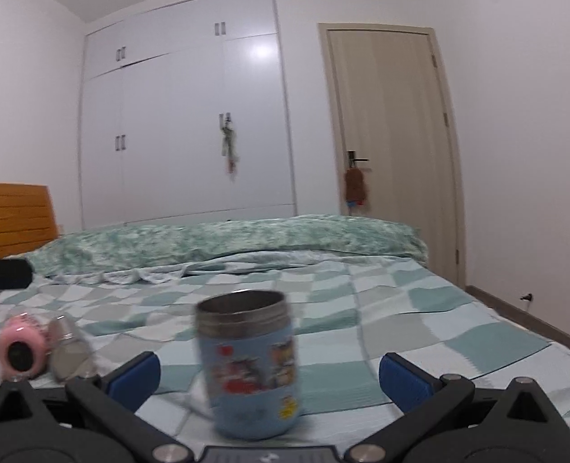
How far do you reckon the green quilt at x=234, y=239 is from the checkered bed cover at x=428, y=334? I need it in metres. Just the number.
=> 0.83
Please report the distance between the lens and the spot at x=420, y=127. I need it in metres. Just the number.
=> 2.21
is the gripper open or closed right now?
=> it's open
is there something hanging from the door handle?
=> yes, something reddish-brown
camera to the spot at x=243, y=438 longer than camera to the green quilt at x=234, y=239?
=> nope
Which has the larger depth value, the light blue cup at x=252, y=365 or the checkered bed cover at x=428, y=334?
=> checkered bed cover
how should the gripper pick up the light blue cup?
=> grip it gently around the sides
